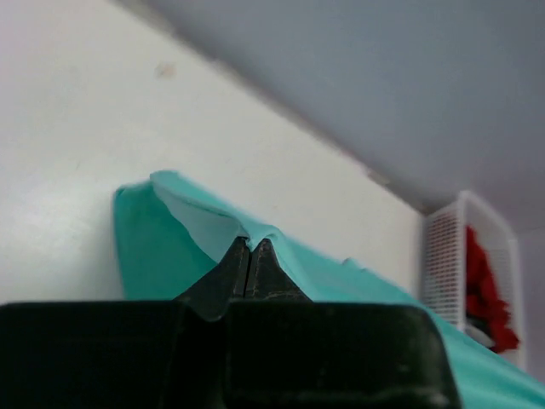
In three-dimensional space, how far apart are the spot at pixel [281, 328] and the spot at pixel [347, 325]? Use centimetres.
0.7 centimetres
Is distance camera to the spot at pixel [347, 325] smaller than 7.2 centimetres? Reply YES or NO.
YES
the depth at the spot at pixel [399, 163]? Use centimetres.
69.3 centimetres
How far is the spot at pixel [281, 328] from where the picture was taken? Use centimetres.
3.3 centimetres
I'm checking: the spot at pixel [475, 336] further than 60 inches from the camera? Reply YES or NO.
NO
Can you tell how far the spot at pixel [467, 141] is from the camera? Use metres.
0.595 metres
